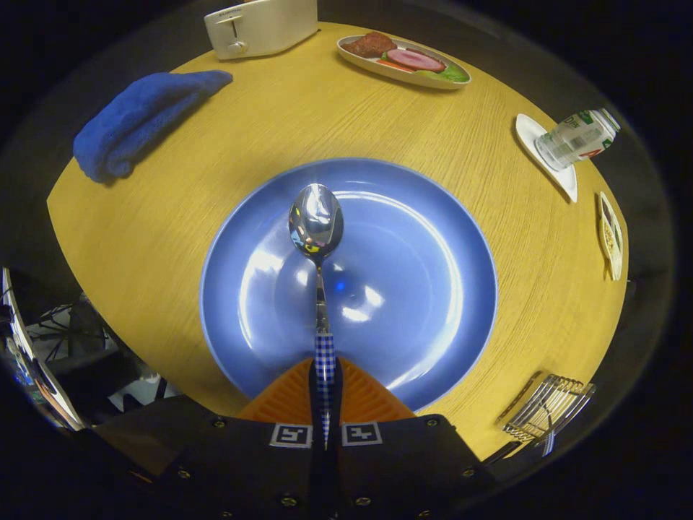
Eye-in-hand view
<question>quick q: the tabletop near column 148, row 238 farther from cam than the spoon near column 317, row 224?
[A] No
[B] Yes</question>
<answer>[B] Yes</answer>
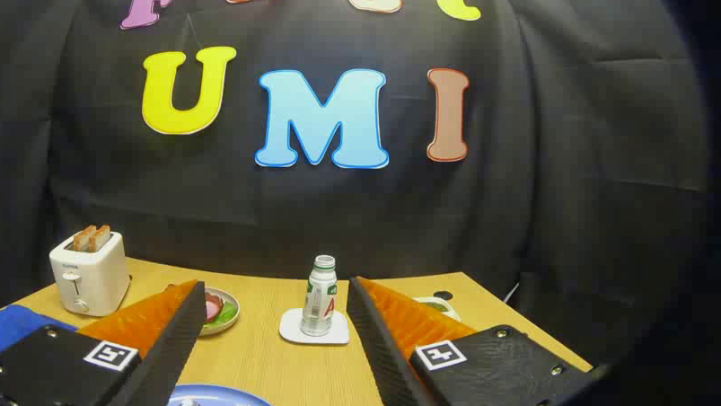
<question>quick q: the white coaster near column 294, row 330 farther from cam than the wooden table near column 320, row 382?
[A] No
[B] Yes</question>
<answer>[B] Yes</answer>
